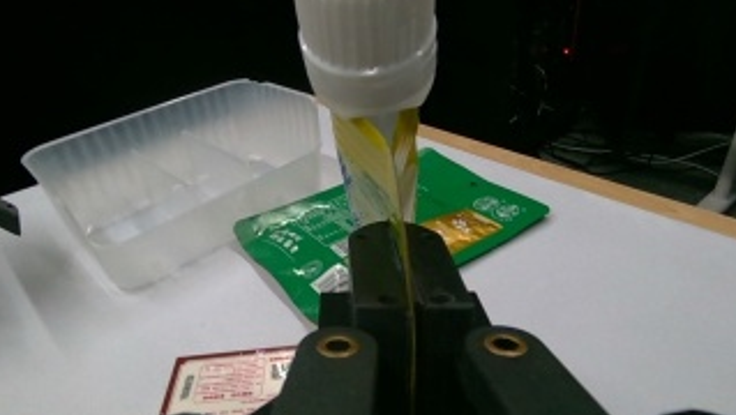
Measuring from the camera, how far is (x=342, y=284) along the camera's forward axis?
1.204 ft

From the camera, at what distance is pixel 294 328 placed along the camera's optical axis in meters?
0.347

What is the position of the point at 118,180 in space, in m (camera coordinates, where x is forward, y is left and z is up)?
(0.486, 0.246, 0.026)

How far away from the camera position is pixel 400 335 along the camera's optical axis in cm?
7.7

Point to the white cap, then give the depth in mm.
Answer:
(363, 26), 75 mm

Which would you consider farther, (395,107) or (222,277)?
(222,277)

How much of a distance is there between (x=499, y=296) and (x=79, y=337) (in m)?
0.307

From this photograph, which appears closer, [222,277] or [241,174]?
[222,277]

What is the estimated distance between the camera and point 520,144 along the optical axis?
6.142 ft

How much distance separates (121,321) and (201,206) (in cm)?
10.7

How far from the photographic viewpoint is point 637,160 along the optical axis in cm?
182.7

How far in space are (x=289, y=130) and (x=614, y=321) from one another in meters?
0.345

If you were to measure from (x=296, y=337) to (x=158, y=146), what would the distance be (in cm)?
27.7

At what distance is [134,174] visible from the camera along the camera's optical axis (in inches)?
19.49

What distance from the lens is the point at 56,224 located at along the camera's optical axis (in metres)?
0.491

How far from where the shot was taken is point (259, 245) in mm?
420

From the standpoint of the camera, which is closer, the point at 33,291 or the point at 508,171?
the point at 33,291

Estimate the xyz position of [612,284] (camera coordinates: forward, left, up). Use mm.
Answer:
(363, -175, -56)
